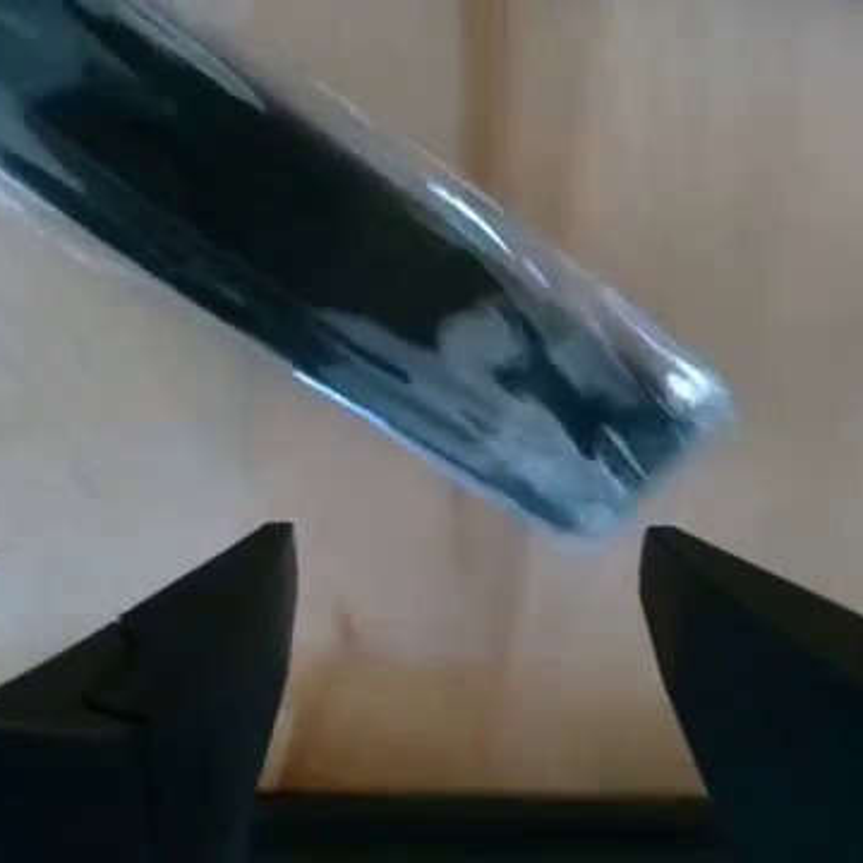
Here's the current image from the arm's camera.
What's the forward offset of the navy tube from the fingertips along the tool axis in millimetres?
12 millimeters.

How far is the navy tube laterally from where the fingertips are in millimetres?
27 millimeters to the left.

How much higher or lower than the tool line is the navy tube, as seen by the wrist camera in millimetres?
36 millimeters up.

